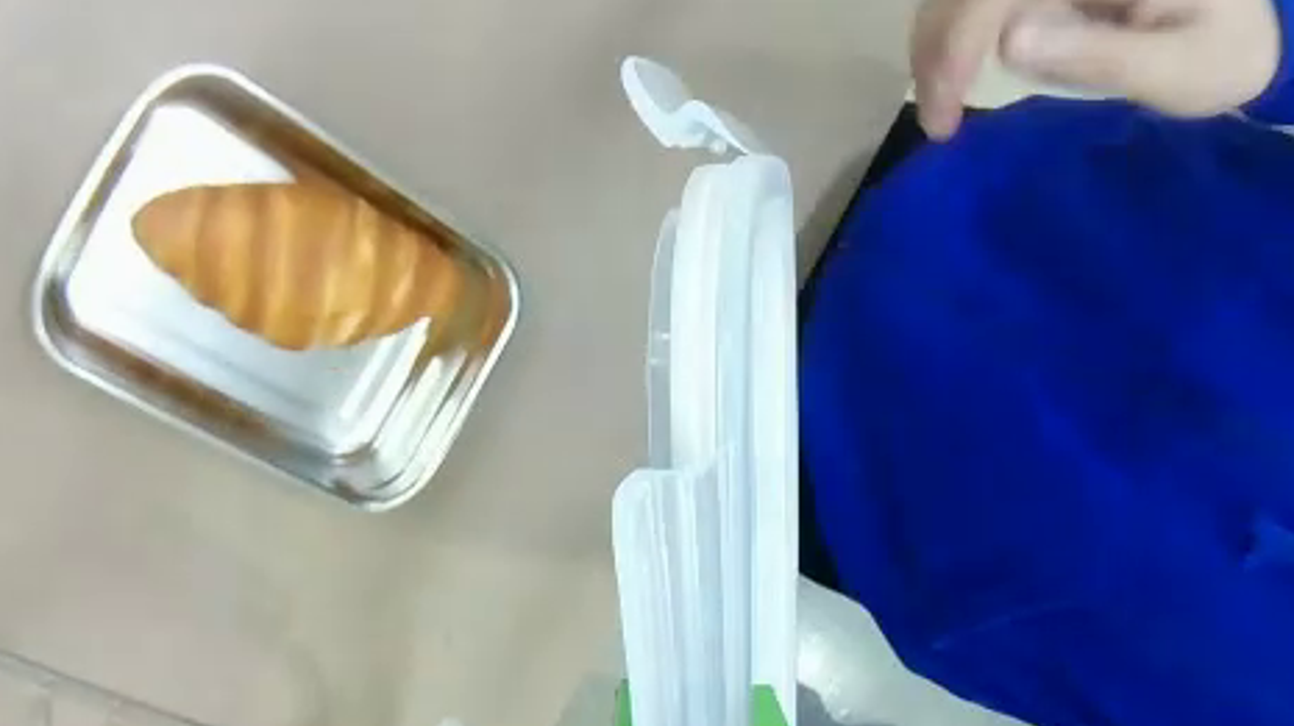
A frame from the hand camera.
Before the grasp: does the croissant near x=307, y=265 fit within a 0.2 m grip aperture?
yes
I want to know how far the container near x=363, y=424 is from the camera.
18.3 in from the camera.
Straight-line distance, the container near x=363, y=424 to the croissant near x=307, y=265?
Somewhere around 4.0 in.
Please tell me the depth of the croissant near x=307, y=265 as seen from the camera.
The camera is 15.2 in from the croissant near x=307, y=265.
